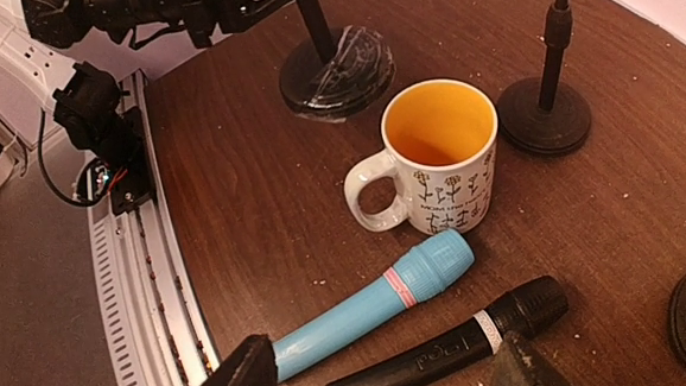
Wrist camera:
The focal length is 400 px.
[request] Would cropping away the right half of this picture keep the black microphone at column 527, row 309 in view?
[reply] no
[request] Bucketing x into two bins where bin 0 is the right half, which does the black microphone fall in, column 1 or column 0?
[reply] column 0
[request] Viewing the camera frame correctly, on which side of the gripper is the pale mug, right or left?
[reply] right
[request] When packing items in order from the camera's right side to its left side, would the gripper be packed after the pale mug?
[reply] yes
